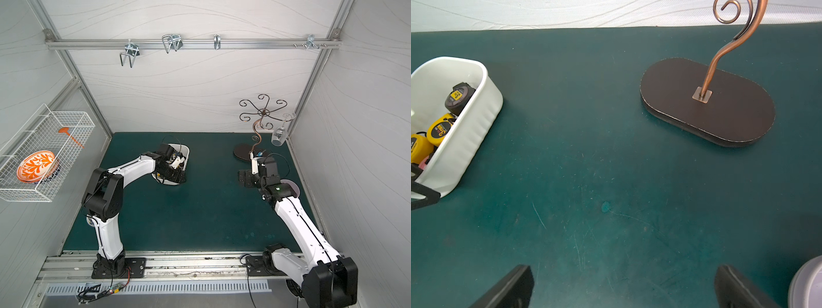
State the lateral offset of the dark grey tape measure located at (459, 97) with respect to the gripper tips. (Unit: cm)
Left by 28.9 cm.

State the lateral offset of the lilac bowl located at (805, 286) with respect to the gripper tips. (Unit: cm)
Right by 17.2 cm.

How far is the dark grey tape measure located at (459, 97) displaced vertically from the end effector's aim, in the end effector frame (cm)?
Up by 3.6 cm.

Report the lilac bowl located at (805, 286)'s offset above or below the gripper's aim line in the tool frame. (Unit: cm)
Down by 8.8 cm.

